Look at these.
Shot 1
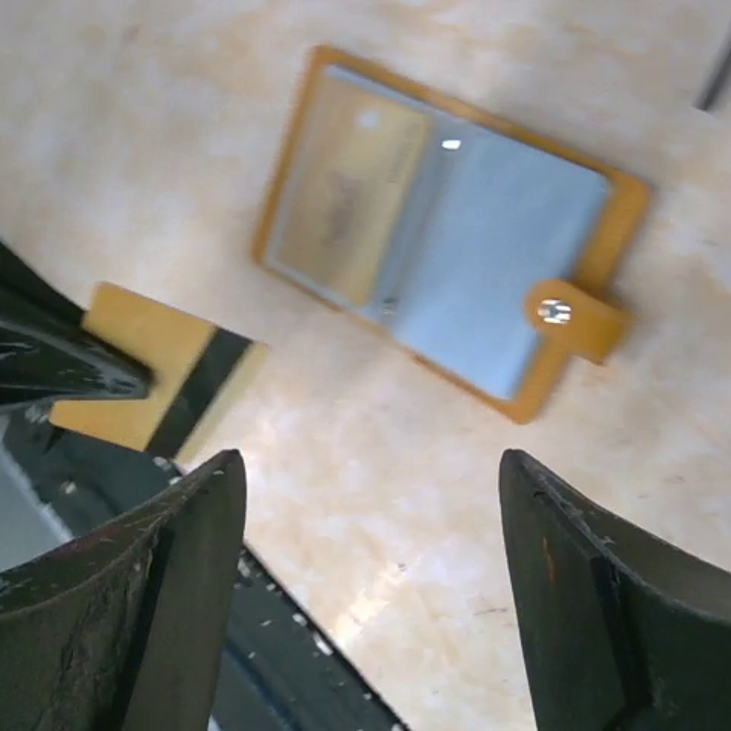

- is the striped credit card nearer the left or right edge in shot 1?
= left
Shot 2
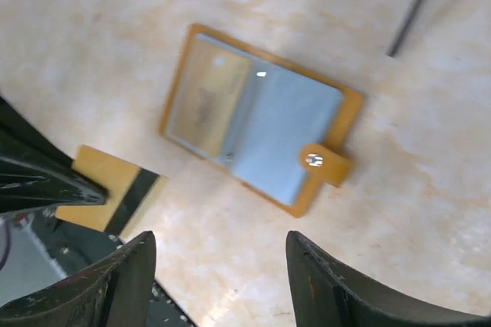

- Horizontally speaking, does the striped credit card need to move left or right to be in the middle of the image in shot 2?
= right
